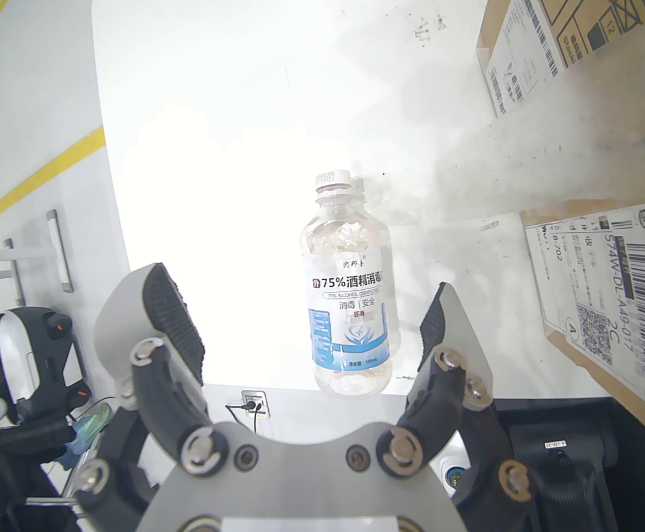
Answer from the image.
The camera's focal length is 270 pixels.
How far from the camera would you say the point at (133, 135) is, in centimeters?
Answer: 31.7
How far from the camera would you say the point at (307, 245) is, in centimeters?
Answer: 20.7
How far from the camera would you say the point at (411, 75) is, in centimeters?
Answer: 21.7
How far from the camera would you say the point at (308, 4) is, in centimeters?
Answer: 23.4
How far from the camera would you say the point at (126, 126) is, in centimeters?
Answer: 31.9
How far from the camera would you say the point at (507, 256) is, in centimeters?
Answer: 21.2
